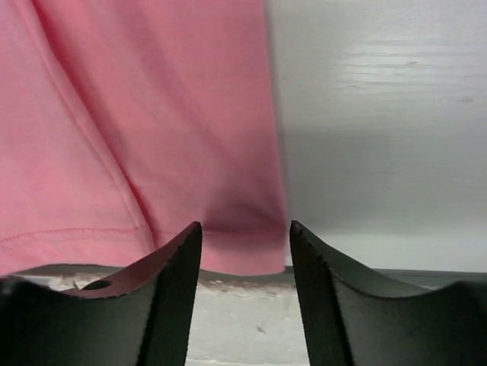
Is the pointing axis of your fingers within 2 centimeters of the t-shirt at (x=152, y=114)? Yes or no? No.
What is the remaining forward travel for the fingers to reach the t-shirt at (x=152, y=114)? 2.6 centimeters.
